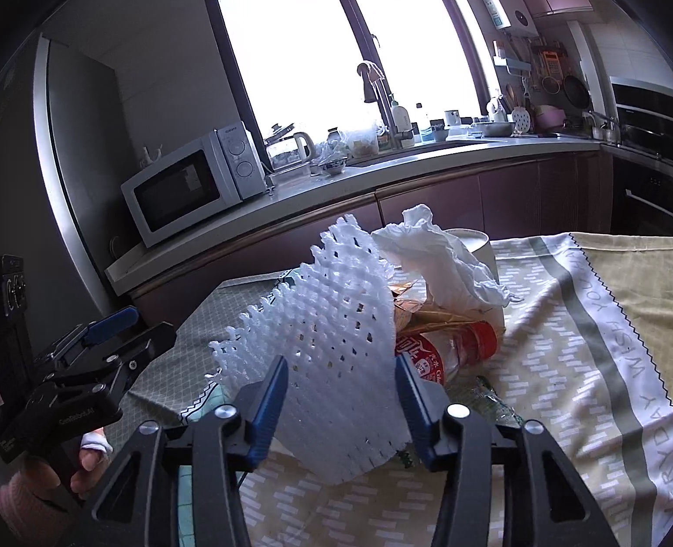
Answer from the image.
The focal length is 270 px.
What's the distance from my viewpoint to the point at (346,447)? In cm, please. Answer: Roughly 10.6 cm from the viewpoint.
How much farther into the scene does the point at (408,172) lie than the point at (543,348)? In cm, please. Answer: Around 47.9 cm deeper.
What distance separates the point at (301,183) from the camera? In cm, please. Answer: It's 76.8 cm away.
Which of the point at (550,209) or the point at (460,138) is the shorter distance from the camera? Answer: The point at (550,209) is closest.
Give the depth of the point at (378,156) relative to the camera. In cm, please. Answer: I'd estimate 106.8 cm.
